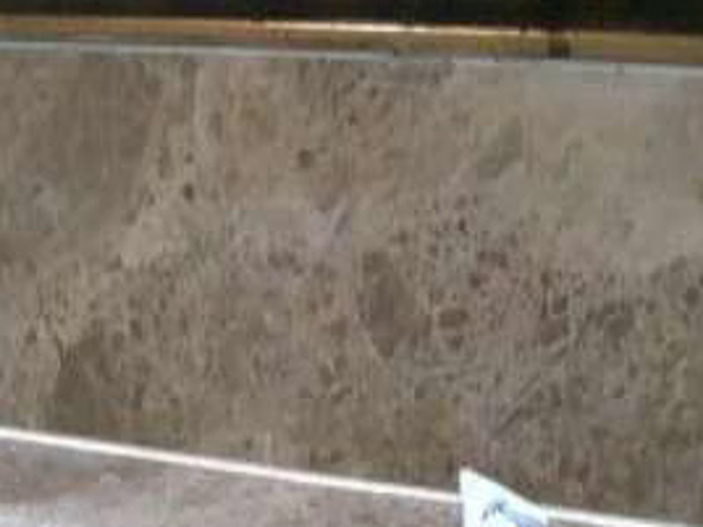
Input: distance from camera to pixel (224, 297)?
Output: 330mm
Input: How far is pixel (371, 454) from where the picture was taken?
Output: 327mm
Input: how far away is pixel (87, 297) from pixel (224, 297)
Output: 59mm
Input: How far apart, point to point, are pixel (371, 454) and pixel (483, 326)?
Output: 59mm
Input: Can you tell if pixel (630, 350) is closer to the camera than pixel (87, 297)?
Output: yes
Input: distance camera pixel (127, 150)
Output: 329mm
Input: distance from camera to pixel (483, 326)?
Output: 307mm
